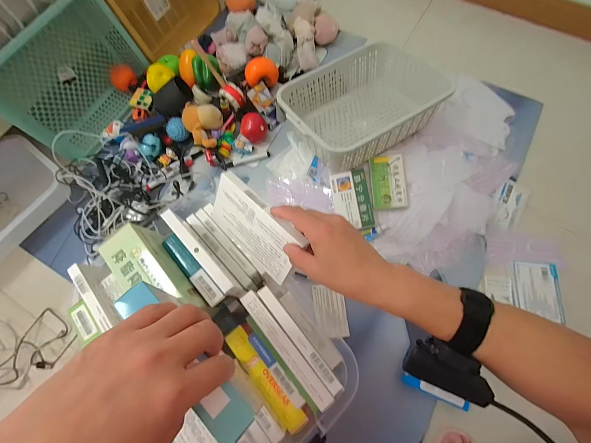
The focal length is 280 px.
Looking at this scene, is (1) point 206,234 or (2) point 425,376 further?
(1) point 206,234

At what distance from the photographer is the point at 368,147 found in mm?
605

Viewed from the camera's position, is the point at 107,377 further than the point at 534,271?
No

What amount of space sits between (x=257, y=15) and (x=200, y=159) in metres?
0.425

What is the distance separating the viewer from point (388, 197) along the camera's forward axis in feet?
2.027

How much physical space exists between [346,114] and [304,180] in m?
0.217

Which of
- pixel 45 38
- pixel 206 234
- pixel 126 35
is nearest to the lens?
pixel 206 234

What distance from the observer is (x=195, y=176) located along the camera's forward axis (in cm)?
72.1

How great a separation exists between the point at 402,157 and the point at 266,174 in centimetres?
33.2

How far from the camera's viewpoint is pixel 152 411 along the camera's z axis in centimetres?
15.2

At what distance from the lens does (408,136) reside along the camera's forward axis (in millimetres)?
671

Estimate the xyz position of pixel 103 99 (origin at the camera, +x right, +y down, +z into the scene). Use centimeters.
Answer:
(-55.1, -35.0, 80.3)

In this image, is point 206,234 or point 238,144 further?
point 238,144

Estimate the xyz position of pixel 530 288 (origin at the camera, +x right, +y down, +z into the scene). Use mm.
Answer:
(489, 141, 582)

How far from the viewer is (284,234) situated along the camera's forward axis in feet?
1.118

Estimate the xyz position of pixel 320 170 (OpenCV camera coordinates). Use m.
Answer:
(0.061, -0.126, 0.693)

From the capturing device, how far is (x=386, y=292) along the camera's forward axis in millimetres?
263

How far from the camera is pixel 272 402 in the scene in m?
0.375

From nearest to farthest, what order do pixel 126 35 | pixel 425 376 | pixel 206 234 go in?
pixel 425 376
pixel 206 234
pixel 126 35

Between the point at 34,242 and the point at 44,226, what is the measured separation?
44 millimetres

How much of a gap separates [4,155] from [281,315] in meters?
0.851

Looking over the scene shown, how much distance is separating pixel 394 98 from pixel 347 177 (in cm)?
30.4

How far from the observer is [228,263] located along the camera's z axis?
430 millimetres
